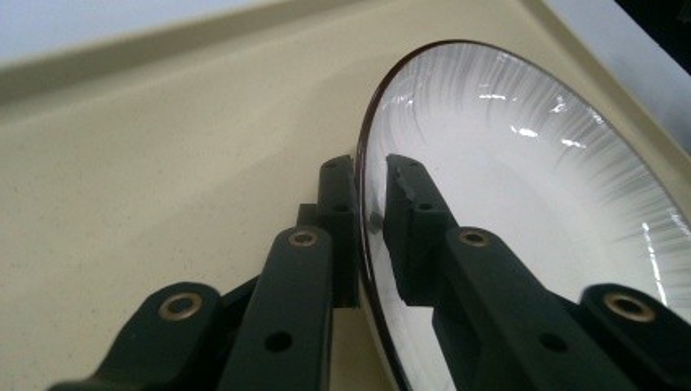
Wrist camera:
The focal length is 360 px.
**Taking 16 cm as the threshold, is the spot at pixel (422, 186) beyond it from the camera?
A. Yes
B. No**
B

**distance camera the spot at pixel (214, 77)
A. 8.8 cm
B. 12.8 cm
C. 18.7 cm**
B

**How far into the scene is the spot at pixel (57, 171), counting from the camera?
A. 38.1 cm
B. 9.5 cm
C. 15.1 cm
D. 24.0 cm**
B

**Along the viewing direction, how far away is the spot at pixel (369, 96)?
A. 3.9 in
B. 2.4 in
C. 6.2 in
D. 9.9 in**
C

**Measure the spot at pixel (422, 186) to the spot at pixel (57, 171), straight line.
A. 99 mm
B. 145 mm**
A

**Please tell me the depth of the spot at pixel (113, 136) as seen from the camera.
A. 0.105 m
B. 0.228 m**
A

